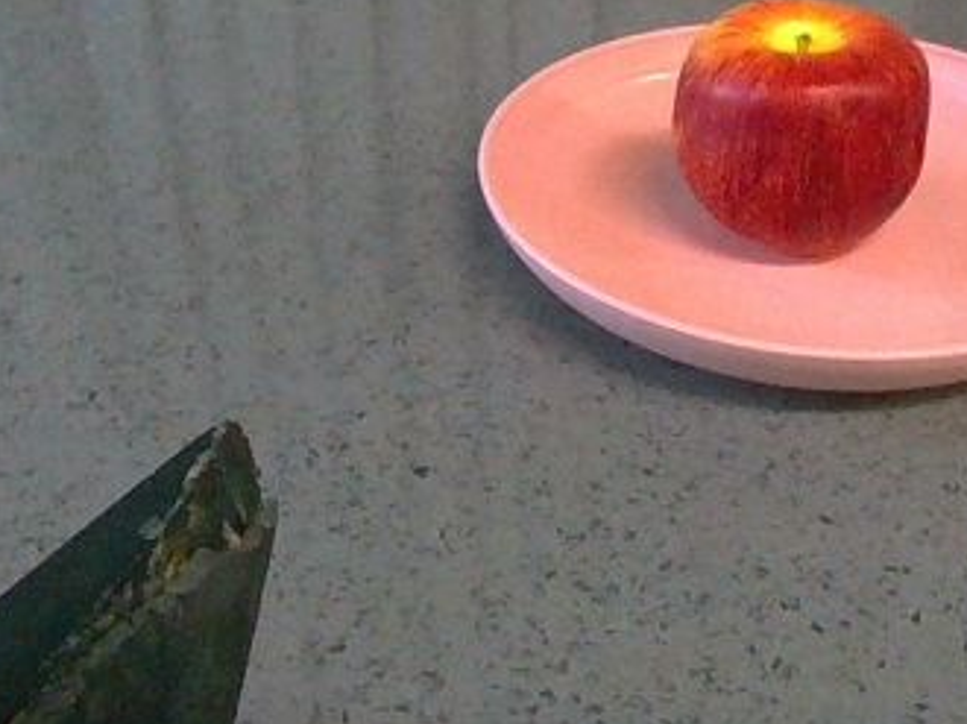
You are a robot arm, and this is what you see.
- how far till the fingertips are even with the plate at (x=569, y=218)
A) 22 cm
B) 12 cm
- A
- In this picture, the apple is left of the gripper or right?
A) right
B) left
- A
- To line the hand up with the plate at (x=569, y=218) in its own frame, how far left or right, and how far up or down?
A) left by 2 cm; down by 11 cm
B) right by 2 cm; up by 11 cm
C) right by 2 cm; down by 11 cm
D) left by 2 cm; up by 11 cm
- A
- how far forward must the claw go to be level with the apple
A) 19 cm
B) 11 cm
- A
